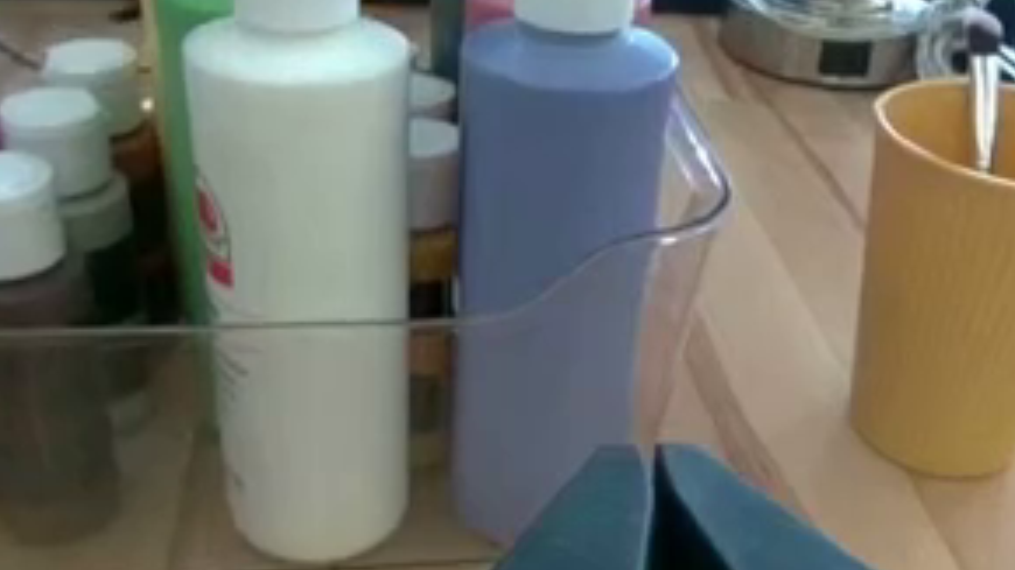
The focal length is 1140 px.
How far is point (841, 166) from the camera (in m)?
0.556
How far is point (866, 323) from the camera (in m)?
0.352
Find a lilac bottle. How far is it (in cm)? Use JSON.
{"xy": [565, 71], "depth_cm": 24.3}
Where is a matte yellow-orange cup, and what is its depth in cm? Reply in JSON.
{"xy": [995, 250], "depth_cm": 30.2}
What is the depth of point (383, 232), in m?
0.260
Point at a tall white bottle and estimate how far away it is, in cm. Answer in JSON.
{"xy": [295, 68], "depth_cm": 22.9}
